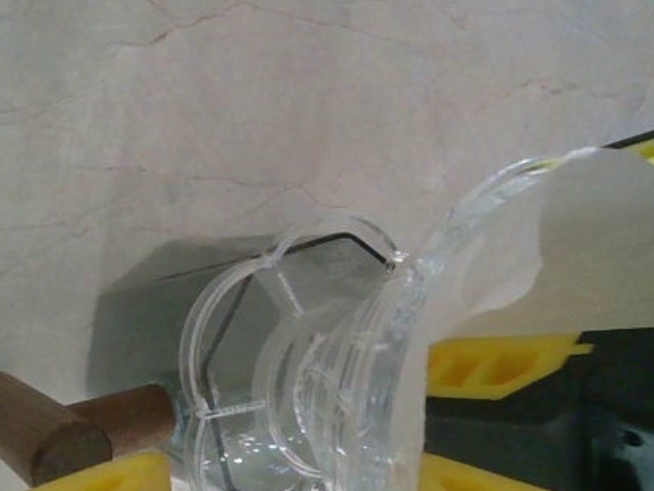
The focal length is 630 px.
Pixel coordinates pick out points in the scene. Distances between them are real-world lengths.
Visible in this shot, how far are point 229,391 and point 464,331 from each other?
0.195ft

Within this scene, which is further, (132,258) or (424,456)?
(132,258)

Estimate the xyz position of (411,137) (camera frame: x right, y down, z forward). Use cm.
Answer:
(4.5, -5.7, 33.7)

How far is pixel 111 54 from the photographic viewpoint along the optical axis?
0.242 metres

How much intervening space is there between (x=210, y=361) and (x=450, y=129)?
0.242 m

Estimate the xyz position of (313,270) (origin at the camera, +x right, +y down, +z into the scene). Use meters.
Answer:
(-0.004, 0.007, 0.170)

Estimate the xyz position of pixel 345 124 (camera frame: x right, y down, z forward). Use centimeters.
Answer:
(0.9, -5.9, 31.0)

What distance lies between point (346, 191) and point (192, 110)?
0.284 ft

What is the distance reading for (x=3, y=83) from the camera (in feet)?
0.711

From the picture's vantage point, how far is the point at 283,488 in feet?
0.520

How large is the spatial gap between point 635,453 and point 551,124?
0.344 meters

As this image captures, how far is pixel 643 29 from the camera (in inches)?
19.29

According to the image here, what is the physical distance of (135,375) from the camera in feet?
0.784

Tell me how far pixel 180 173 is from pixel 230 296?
0.112 meters

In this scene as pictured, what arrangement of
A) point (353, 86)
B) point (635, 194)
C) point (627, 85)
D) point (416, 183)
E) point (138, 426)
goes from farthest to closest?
1. point (627, 85)
2. point (416, 183)
3. point (353, 86)
4. point (138, 426)
5. point (635, 194)

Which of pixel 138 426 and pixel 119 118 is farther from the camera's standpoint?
pixel 119 118

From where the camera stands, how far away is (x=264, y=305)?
162 mm

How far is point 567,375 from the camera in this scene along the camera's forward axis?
108 mm

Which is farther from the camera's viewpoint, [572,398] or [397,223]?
[397,223]

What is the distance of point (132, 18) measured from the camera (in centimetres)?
24.8

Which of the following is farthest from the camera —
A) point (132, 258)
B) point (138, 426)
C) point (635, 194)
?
point (132, 258)

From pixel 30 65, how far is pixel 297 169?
0.122 metres

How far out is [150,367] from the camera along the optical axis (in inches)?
9.55
